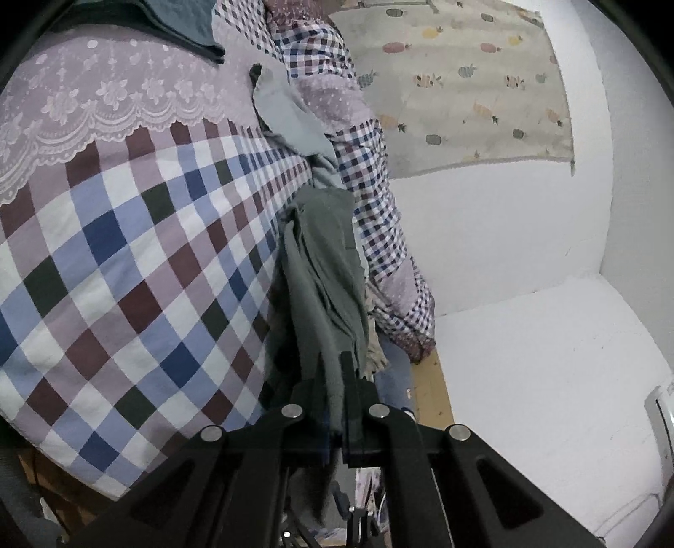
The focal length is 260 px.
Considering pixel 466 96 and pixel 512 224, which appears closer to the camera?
pixel 466 96

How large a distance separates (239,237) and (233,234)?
11 mm

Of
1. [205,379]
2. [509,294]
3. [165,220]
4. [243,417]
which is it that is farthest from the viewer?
[509,294]

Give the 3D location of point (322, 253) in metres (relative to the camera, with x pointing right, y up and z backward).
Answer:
(-0.018, 0.070, -0.470)

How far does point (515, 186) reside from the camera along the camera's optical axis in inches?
47.56

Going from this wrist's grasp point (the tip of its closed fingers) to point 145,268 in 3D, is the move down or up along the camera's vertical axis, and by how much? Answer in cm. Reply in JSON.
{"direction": "up", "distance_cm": 4.9}

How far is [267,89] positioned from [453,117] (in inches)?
45.40

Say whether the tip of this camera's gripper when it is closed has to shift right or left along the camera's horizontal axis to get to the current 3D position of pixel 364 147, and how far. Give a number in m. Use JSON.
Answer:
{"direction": "right", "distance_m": 0.113}

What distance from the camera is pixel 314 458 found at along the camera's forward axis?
6.6 cm

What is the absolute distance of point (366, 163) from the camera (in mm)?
818

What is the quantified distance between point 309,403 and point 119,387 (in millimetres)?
129

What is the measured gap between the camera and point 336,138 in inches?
29.31

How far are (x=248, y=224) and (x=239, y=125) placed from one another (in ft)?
0.440

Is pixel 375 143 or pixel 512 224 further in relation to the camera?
pixel 512 224

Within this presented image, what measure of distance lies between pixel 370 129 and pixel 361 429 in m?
0.970

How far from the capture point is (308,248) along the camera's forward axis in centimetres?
44.1

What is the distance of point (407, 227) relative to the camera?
1.440 meters

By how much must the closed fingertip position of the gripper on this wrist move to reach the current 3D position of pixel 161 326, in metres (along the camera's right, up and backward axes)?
(-0.108, 0.013, -0.008)

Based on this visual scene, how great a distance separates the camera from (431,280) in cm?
164.6

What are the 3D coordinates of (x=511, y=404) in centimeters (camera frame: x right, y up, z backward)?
(100.9, -62.8, -109.7)

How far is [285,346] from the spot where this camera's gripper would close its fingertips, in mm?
166

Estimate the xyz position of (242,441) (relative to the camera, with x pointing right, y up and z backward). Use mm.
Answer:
(-27, -46, -67)

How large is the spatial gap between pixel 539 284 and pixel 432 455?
227.1 cm

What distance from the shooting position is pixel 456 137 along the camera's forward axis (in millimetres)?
1102

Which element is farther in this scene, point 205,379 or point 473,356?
point 473,356

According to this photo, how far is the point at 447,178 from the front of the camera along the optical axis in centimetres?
124.6

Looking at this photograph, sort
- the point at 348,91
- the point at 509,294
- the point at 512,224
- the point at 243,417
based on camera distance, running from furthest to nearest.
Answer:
1. the point at 509,294
2. the point at 512,224
3. the point at 348,91
4. the point at 243,417
